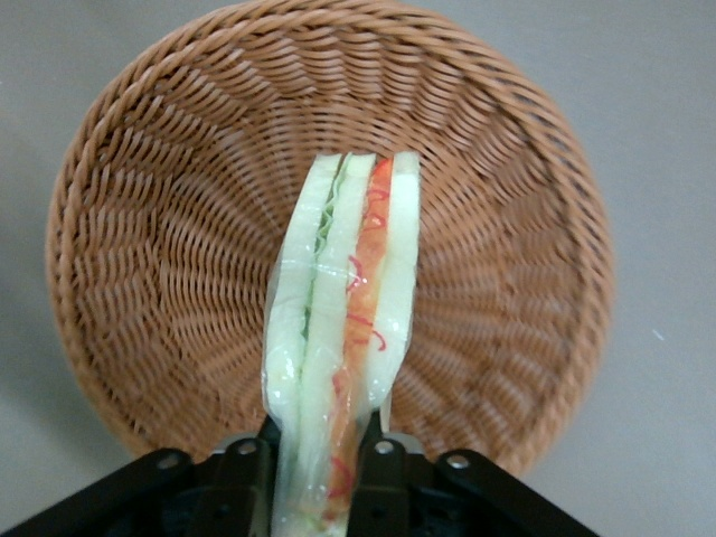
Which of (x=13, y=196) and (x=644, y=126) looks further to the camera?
(x=13, y=196)

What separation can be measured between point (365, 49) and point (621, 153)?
0.16 meters

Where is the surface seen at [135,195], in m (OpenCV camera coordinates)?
(-0.127, -0.045, 0.244)

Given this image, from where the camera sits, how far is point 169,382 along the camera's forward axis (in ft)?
0.90

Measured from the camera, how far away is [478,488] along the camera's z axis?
9.9cm

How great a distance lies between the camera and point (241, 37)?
0.20 metres

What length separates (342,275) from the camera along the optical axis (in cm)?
14.5

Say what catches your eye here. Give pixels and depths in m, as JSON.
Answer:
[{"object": "sandwich", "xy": [341, 324], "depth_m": 0.139}, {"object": "basket", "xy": [157, 257], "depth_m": 0.269}]

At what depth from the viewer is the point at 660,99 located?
24.1cm

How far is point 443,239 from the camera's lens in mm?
253

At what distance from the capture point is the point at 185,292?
27.2cm

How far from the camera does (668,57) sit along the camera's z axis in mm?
235

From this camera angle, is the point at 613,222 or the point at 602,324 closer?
the point at 602,324

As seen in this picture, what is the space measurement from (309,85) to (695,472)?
0.36 metres

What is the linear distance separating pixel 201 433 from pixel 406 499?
22.1 cm

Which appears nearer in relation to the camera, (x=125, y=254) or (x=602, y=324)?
(x=602, y=324)

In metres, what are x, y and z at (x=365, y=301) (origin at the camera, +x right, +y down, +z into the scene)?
(0.001, 0.009, 0.143)

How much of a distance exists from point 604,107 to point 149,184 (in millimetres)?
261
